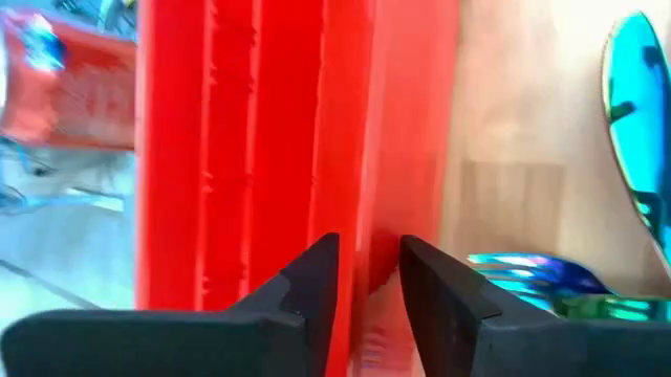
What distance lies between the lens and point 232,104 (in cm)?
14.9

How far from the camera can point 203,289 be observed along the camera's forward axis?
150mm

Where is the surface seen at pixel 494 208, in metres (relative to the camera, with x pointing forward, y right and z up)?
(0.162, 0.075, -0.008)

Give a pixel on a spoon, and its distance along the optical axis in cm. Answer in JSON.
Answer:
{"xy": [636, 115], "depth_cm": 11.6}

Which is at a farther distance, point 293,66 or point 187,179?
point 293,66

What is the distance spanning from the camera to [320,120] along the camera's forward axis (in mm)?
183

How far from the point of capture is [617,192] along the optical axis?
0.452 ft

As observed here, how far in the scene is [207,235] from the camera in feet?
0.493

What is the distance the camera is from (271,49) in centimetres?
15.9

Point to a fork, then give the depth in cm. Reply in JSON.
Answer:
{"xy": [537, 276], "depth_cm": 14.9}

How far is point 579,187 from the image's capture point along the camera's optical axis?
144 millimetres

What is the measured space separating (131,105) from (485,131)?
7.20 inches

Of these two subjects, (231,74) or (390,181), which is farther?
(231,74)

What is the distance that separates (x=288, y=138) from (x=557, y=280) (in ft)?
0.456

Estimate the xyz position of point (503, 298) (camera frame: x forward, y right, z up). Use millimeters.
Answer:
(65, 32, -21)

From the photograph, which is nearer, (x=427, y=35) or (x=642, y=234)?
(x=427, y=35)

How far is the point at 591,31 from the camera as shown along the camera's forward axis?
14.0 cm

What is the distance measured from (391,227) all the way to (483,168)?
0.294 ft

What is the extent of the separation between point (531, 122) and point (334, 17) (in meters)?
0.110
